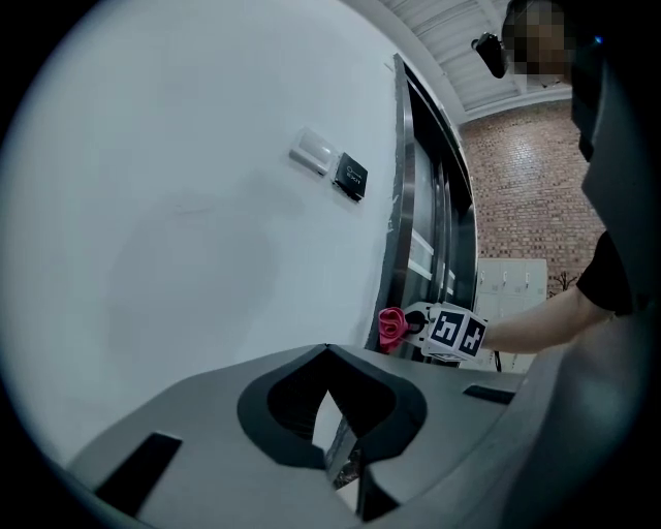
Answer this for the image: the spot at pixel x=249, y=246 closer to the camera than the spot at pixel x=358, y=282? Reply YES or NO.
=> YES
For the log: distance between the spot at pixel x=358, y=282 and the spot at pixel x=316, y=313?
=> roughly 0.123 m
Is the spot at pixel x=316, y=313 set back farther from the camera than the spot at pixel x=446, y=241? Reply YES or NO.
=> NO
